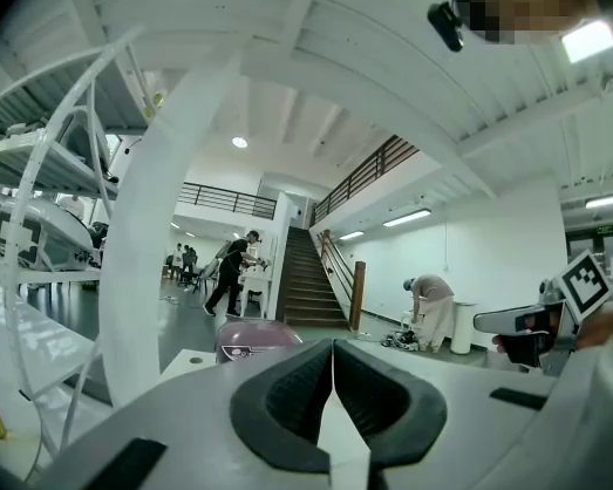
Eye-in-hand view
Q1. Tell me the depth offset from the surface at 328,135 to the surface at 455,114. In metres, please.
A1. about -5.03 m

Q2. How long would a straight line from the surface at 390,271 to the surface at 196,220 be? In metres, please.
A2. about 6.68 m

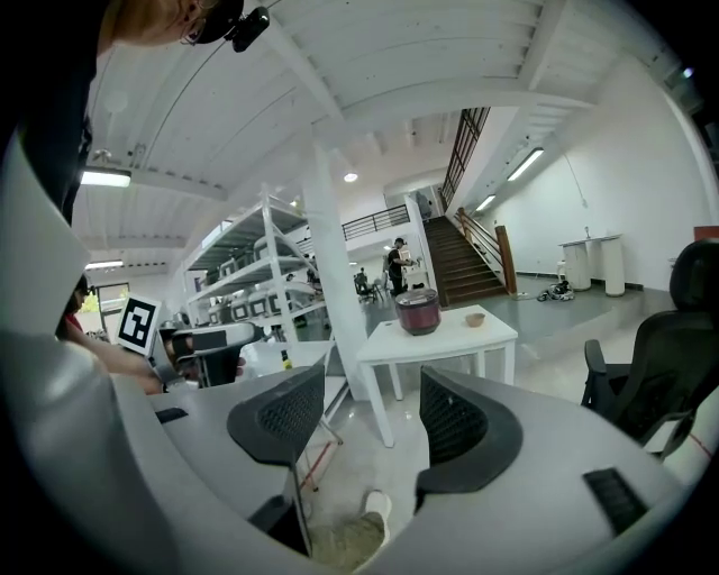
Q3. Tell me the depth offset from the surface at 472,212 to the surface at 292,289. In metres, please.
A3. about -3.52 m

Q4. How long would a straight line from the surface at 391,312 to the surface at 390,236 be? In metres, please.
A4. about 4.21 m

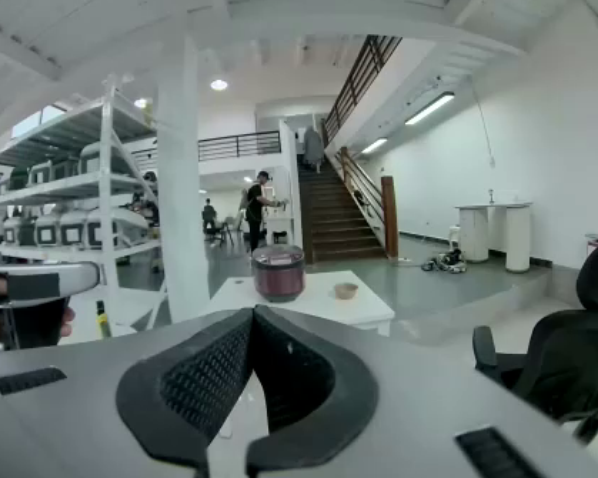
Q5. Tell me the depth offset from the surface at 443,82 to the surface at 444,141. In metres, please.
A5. about 0.82 m

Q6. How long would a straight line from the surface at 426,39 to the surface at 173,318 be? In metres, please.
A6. about 3.18 m

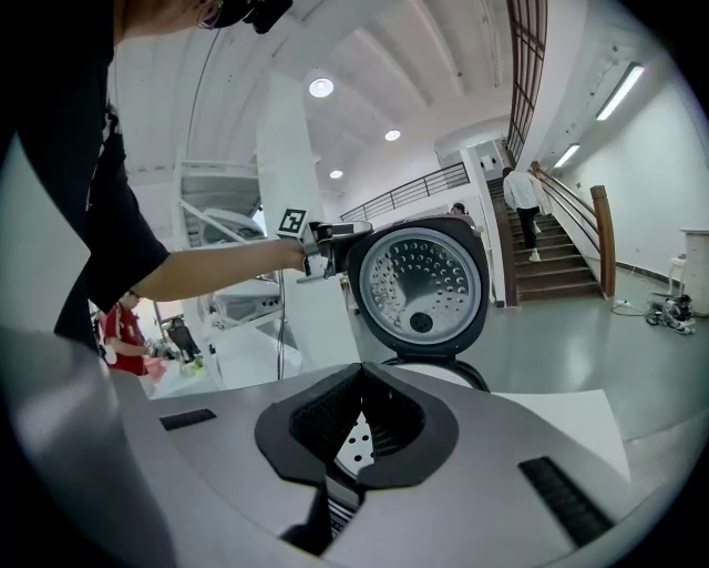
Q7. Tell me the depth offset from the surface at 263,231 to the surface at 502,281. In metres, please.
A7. about 0.79 m

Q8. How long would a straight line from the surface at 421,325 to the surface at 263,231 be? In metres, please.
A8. about 1.07 m

